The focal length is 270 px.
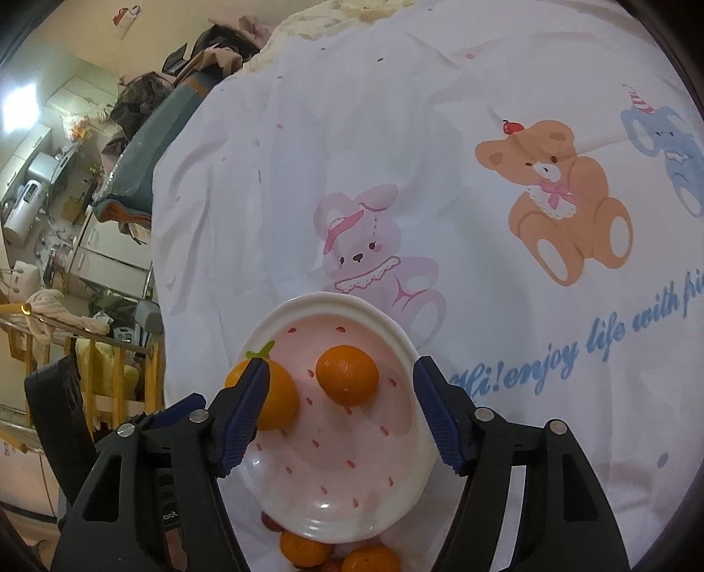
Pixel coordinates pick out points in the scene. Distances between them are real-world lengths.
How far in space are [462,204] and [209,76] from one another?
2.786 feet

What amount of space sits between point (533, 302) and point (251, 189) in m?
0.34

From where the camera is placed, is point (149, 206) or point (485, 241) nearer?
point (485, 241)

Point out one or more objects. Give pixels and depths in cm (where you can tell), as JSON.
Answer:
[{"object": "plate", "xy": [352, 506], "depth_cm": 15.6}, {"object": "orange", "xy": [275, 394]}, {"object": "white sheet", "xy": [483, 176], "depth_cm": 16.6}, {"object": "mandarin", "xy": [347, 375], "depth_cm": 16.5}]

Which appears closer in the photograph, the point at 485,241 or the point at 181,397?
the point at 485,241

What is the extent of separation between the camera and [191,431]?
0.07 meters

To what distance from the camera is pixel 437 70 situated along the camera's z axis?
0.21 m

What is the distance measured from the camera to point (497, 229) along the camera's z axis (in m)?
0.15

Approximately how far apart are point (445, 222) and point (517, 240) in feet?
0.18

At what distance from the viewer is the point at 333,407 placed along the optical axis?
0.663 ft

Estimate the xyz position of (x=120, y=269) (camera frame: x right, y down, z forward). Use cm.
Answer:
(-195.7, -20.7, 180.5)

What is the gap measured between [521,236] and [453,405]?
11.7cm

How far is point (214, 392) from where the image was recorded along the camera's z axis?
10.33 inches

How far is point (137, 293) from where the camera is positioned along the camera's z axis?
76.04 inches

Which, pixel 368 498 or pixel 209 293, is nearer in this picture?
pixel 368 498

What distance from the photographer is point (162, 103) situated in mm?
437

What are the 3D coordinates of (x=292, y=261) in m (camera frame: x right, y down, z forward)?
(-0.048, -0.031, 0.259)

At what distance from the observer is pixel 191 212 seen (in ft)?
1.23
